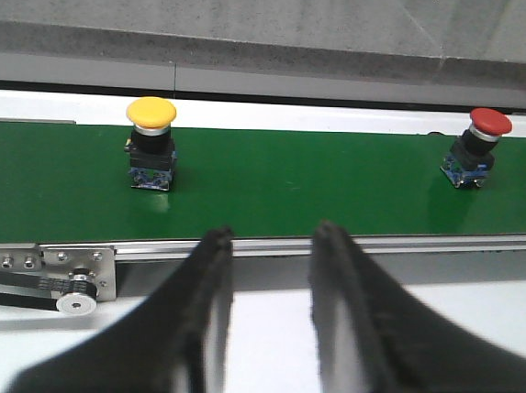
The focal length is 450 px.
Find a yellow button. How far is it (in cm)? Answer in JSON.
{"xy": [149, 113], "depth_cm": 35.6}
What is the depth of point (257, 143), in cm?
46.2
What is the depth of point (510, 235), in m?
0.409
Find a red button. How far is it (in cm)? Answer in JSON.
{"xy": [489, 122], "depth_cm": 41.5}
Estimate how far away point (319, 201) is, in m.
0.407
